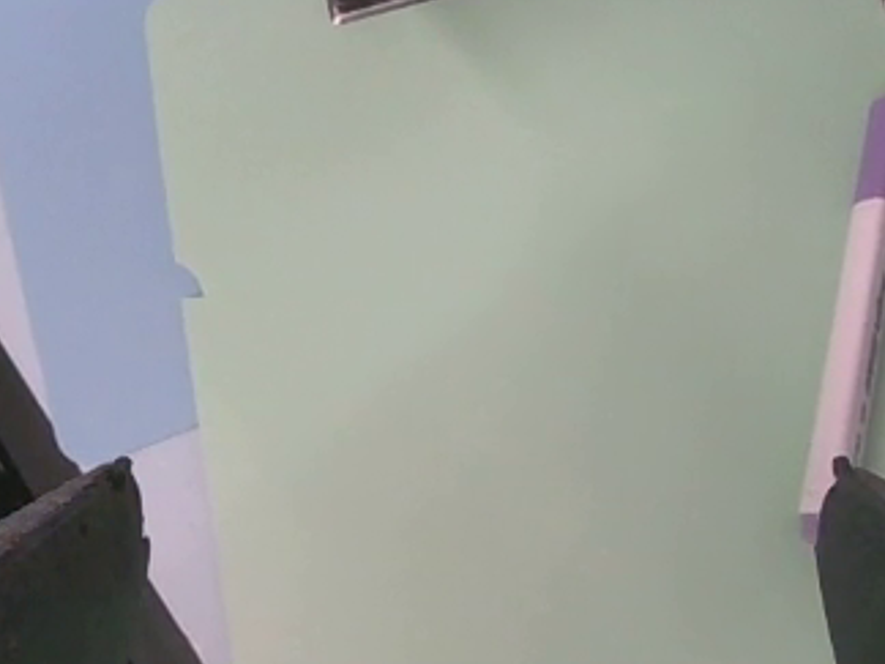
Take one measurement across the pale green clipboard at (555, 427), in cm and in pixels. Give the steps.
Physical span ≈ 16.9 cm
Edges: (211, 476), (811, 392)
Apparent span = √((811 - 211)² + (476 - 392)²) = 606 px
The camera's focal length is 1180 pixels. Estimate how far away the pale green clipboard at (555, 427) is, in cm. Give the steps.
Depth = focal length · physical span / apparent span = 1180 · 16.9 / 606 = 32.9 cm
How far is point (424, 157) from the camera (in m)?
0.351
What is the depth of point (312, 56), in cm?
36.6
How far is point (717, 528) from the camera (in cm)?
31.0
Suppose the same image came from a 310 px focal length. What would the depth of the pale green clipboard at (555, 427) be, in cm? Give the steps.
Depth = focal length · physical span / apparent span = 310 · 16.9 / 606 = 8.6 cm
